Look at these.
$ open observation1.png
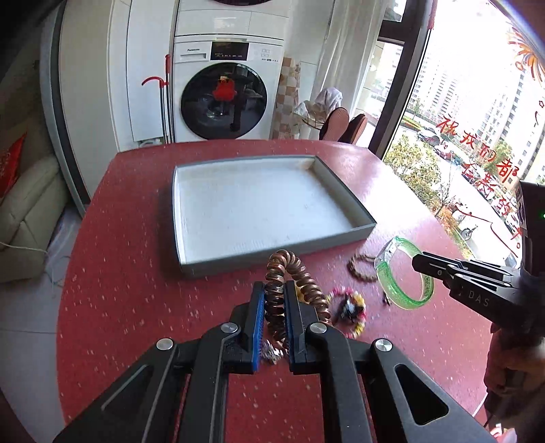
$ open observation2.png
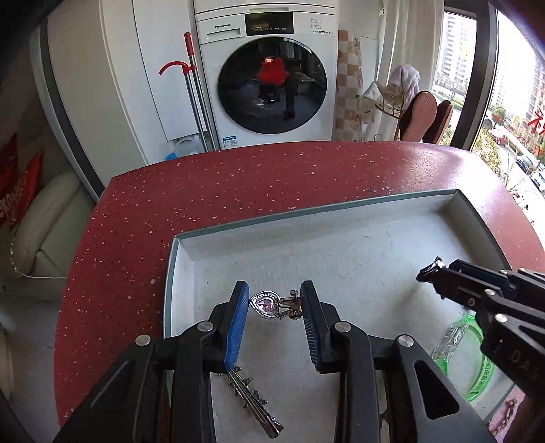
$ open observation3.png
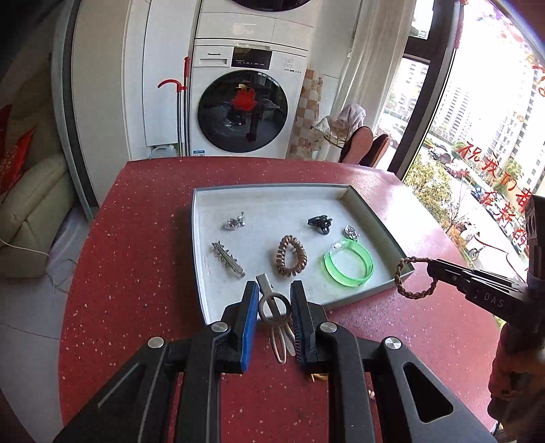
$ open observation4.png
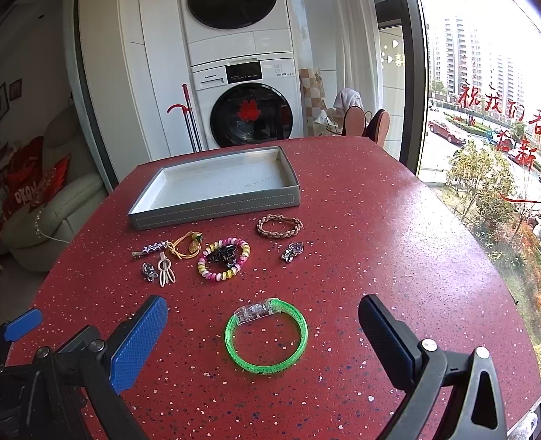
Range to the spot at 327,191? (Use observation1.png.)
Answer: About 39.7 cm
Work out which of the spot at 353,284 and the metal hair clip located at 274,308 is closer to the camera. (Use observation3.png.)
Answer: The metal hair clip located at 274,308
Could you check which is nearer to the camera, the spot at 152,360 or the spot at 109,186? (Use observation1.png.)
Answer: The spot at 152,360
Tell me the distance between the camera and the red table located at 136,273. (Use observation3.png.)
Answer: About 22.4 cm
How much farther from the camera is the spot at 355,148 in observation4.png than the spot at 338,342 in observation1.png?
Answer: 49.4 cm
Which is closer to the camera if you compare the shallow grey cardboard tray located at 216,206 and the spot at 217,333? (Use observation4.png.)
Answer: The spot at 217,333
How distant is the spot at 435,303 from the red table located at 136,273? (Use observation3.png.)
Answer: About 45.8 cm
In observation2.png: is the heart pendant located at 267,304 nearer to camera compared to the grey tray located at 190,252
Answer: Yes
